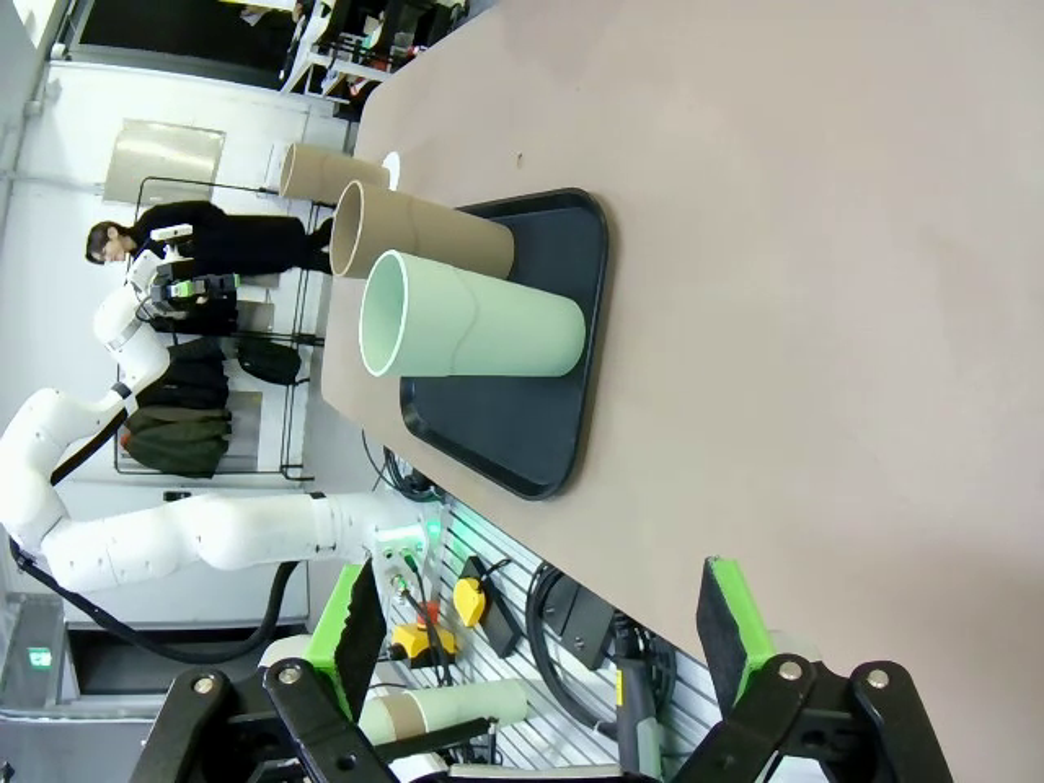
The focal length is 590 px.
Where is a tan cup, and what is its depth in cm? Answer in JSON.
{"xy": [376, 219], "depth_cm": 45.8}
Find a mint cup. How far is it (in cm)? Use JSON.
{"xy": [436, 318], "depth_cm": 37.7}
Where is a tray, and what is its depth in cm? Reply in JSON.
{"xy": [509, 428], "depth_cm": 54.8}
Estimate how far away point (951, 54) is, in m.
0.217
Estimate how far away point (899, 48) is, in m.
0.242
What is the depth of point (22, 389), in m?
3.088
